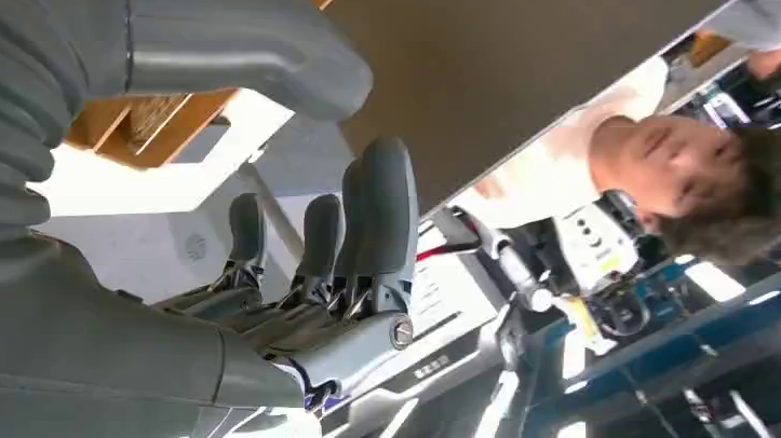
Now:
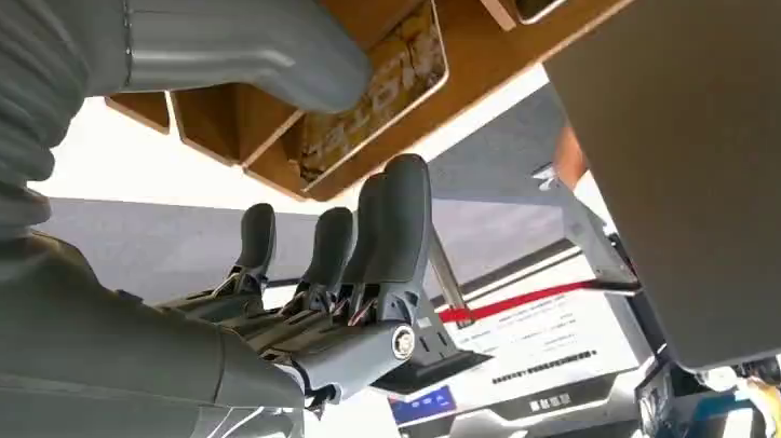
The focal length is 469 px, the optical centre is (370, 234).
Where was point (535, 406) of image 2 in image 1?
[419, 373]
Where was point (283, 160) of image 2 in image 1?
[123, 143]
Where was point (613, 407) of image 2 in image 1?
[483, 356]
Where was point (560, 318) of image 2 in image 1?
[426, 288]
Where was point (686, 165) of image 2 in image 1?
[385, 116]
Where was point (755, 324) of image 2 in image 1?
[425, 197]
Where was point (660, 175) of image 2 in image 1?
[373, 124]
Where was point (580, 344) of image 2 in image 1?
[447, 308]
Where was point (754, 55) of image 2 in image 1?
[407, 48]
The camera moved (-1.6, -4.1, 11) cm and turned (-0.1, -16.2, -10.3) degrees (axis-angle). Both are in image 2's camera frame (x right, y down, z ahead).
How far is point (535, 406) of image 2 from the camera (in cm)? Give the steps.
In image 1: (419, 373)
Lens distortion: small
With the camera's turn undone = (419, 373) rotated by (0.1, 16.2, 10.3) degrees = (532, 401)
Disparity in y = 401 - 406 = -5 px, too small to triangulate
Estimated depth ≈ 639.6 cm
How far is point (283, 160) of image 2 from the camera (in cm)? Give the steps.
In image 1: (123, 143)
Lens distortion: small
With the camera's turn undone = (123, 143) rotated by (0.1, 16.2, 10.3) degrees = (291, 123)
Disparity in y = 123 - 160 = -37 px
Pixels from centre = 123 - 234 = -111 px
Depth = (focal length · move down - pixels from centre · move ahead) / disparity = (469 · (-4.1) - (-111) · 11) / (-37) = (-1922.9 - (-1221)) / (-37) = -701.9 / (-37) = 19.0 cm
